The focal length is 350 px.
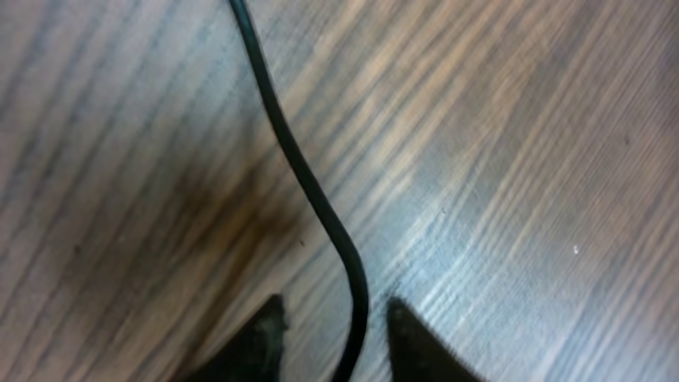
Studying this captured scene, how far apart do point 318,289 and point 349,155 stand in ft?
0.167

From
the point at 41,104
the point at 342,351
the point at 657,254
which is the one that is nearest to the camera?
the point at 41,104

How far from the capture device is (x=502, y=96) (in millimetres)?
132

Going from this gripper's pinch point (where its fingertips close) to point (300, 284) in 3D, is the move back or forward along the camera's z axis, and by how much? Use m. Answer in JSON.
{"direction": "forward", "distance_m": 0.031}

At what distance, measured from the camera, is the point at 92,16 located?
99mm

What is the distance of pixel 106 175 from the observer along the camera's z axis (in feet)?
0.350

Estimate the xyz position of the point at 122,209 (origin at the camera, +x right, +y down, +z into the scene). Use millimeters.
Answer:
(-70, 6, 109)

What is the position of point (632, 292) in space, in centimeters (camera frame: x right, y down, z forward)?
(14.1, 4.8, 16.4)

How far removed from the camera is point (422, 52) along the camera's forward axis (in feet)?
0.400

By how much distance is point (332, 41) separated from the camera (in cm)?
11.5

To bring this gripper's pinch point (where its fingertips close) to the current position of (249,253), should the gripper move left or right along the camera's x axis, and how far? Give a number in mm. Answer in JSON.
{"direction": "left", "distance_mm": 31}

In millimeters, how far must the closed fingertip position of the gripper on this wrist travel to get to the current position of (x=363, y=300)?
39

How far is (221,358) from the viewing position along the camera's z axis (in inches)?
2.36

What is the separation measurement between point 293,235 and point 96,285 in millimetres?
66

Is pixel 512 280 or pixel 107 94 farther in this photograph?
pixel 512 280

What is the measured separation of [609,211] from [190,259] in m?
0.176

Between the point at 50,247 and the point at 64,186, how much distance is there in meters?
0.020

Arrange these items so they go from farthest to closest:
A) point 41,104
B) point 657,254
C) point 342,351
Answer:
point 657,254
point 342,351
point 41,104

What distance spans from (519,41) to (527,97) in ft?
0.069

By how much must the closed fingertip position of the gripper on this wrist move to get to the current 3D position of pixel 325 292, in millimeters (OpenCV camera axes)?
(-5, 4, 34)

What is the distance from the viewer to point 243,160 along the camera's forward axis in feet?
0.378

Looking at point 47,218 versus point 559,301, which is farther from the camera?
point 559,301

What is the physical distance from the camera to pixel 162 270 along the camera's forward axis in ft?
0.378

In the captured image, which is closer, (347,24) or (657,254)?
(347,24)

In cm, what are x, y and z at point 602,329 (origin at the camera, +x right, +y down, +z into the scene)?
(12.6, 6.6, 16.4)

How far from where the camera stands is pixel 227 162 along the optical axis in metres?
0.114
